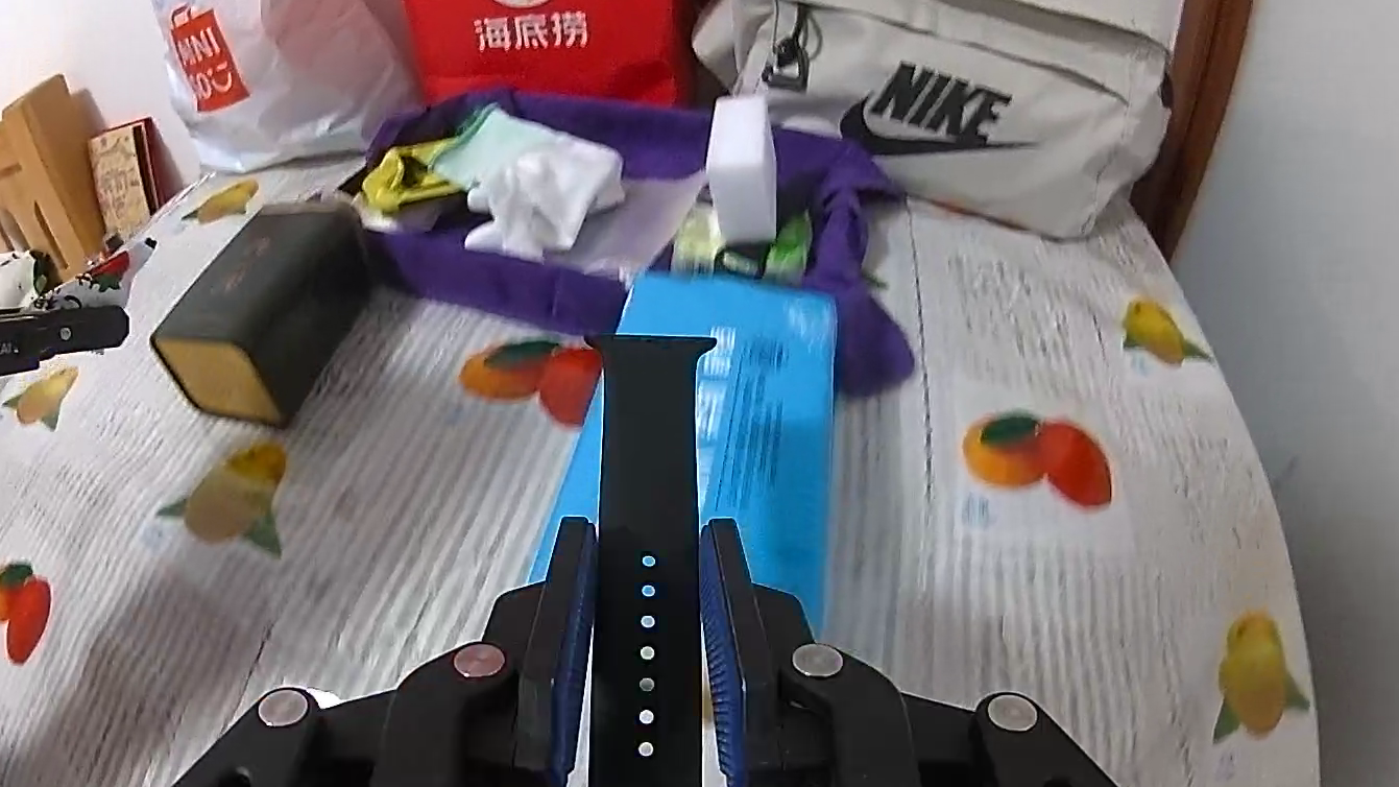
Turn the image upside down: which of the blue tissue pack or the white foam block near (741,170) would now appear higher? the blue tissue pack
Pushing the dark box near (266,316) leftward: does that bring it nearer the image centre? no
